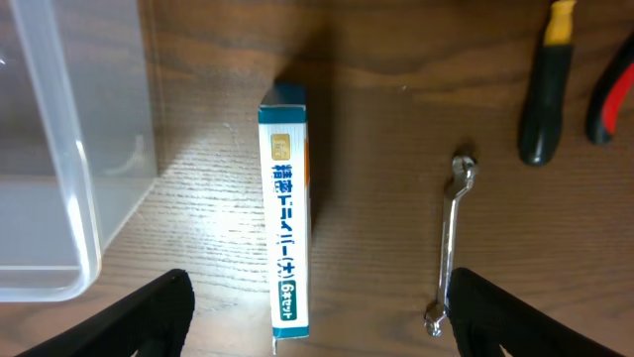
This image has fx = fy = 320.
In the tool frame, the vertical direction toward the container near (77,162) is up.
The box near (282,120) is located 0.072 meters from the end effector's fingertips.
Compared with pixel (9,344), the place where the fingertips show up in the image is higher.
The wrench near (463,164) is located 0.173 meters from the end effector's fingertips.
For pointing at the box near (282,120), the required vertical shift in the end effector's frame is up.
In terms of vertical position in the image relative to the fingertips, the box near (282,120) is further up.
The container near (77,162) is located 0.104 meters from the end effector's fingertips.
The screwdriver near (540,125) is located 0.190 meters from the end effector's fingertips.
